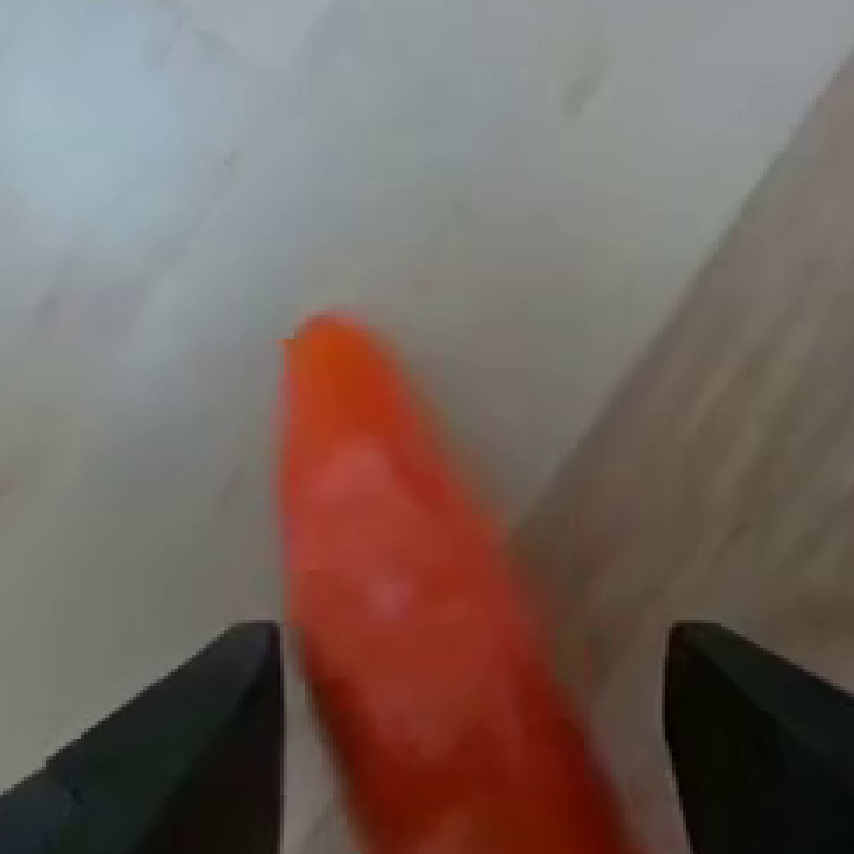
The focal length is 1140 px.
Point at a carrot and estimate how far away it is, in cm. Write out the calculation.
Position in the image: (449, 757)
Edge pixels: (349, 806), (569, 698)
Span in pixels = √((569 - 349)² + (806 - 698)²) = 245 px
Real span ≈ 2.2 cm
Depth = focal length · real span / span in pixels = 1140 · 2.2 / 245 = 10.2 cm
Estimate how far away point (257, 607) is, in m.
0.117
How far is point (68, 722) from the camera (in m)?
0.119
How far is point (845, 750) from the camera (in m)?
0.077
